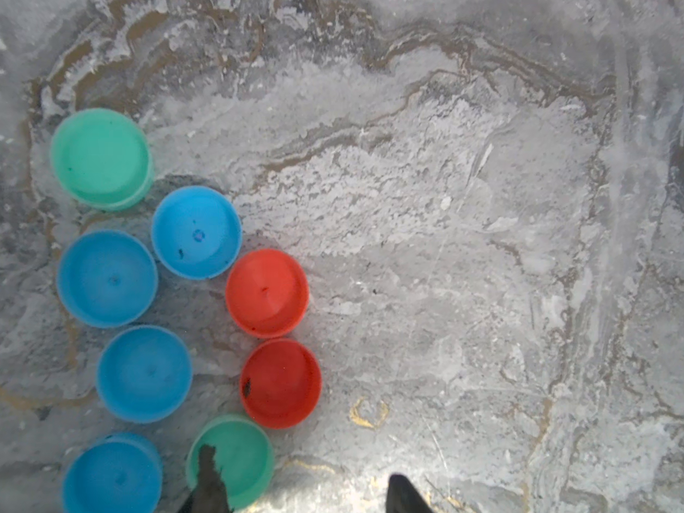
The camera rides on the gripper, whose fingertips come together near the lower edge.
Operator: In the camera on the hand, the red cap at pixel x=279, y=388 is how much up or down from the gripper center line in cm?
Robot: 0.7 centimetres up
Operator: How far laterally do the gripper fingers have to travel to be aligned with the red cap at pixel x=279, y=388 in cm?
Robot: 0.9 centimetres left
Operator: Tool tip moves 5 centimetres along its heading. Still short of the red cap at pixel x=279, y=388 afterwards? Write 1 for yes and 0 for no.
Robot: 0
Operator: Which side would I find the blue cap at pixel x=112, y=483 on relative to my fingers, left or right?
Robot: left
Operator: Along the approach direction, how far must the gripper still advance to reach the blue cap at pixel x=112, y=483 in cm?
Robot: approx. 0.9 centimetres
